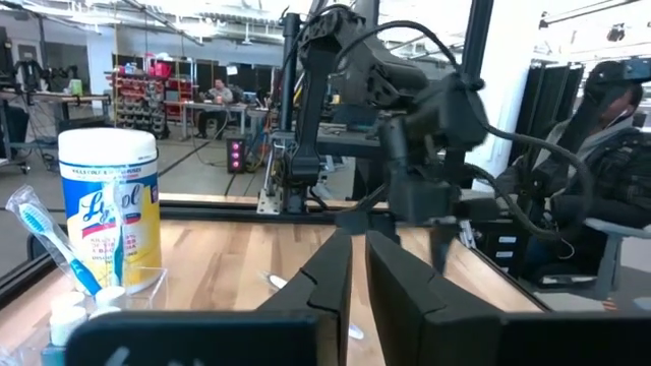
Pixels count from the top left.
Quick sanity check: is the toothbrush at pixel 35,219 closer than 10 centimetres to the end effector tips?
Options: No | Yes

No

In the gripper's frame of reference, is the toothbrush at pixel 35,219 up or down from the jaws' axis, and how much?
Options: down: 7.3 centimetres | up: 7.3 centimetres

down: 7.3 centimetres

